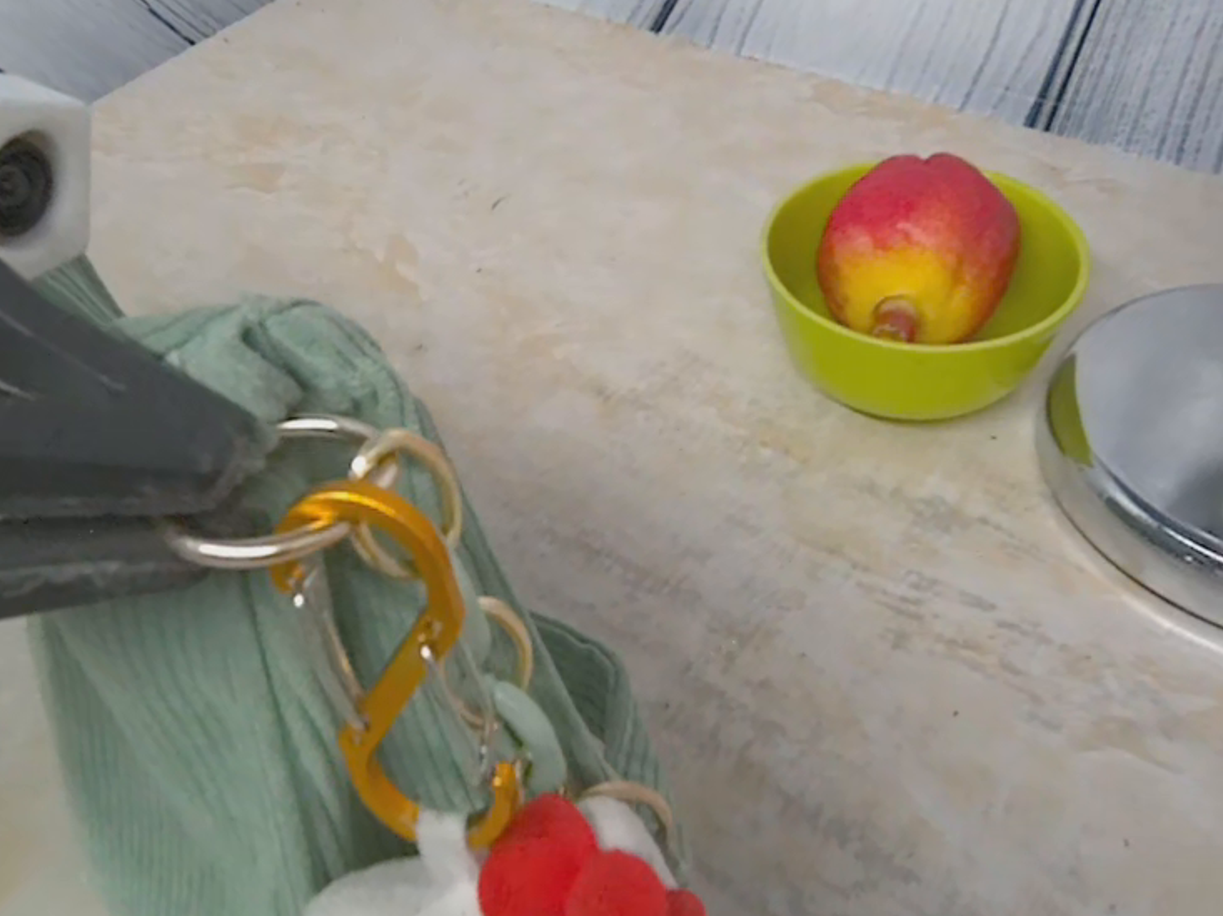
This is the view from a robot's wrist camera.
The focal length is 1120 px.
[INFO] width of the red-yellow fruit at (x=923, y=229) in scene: 6.2 centimeters.
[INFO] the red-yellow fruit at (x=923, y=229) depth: 37.5 centimeters.
